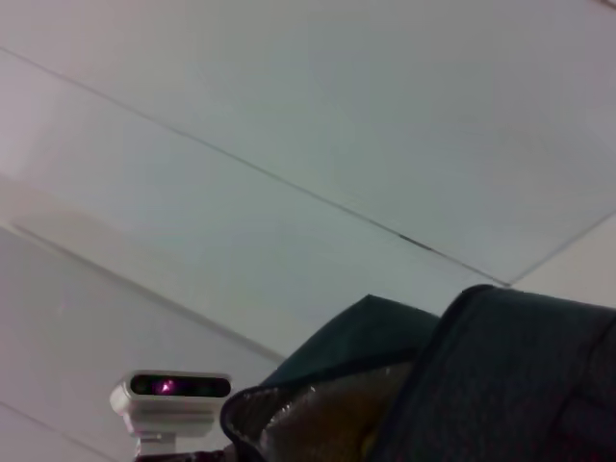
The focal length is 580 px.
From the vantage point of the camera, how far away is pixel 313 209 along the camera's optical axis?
740 mm

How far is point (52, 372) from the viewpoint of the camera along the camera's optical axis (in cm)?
132.2

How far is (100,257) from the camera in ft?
4.13

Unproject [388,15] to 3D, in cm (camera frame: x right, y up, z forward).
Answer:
(5.9, 17.3, 46.7)

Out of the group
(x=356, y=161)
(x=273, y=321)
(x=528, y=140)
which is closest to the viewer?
(x=528, y=140)

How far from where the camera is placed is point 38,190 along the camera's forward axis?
103.5cm

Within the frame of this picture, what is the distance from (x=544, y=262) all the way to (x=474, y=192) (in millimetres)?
130

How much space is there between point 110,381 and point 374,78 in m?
1.07

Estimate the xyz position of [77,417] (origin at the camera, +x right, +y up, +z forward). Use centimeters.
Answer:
(-52.7, -41.0, 130.9)

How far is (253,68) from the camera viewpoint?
0.57m

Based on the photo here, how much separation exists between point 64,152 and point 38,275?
59.5cm

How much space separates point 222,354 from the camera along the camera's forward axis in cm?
136.0

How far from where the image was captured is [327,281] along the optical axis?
2.930 feet

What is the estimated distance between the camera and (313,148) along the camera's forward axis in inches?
25.15

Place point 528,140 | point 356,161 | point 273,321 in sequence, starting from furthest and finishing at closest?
point 273,321 → point 356,161 → point 528,140

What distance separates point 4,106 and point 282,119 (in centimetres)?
45.8

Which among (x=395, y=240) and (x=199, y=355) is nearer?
(x=395, y=240)

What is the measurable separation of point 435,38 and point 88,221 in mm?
837

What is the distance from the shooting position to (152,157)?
789 millimetres

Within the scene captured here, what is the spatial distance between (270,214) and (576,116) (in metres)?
0.42

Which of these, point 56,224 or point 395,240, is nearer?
point 395,240

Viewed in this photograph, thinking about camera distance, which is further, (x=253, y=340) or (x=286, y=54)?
(x=253, y=340)

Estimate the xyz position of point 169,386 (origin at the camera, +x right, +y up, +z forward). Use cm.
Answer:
(-11.8, -12.5, 47.7)
